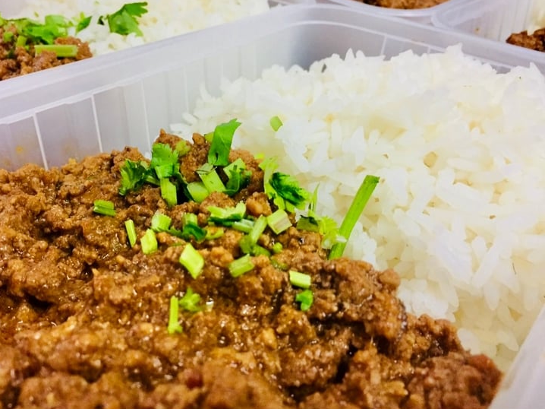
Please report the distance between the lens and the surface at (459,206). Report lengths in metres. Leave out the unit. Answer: 0.259
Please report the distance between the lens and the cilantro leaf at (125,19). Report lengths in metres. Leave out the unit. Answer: 0.344
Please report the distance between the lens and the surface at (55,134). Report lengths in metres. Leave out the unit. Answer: 0.288
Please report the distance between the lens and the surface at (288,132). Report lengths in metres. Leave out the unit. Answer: 0.277
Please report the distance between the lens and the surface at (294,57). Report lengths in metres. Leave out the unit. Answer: 0.355
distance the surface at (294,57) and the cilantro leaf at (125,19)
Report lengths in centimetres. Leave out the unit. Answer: 7.4
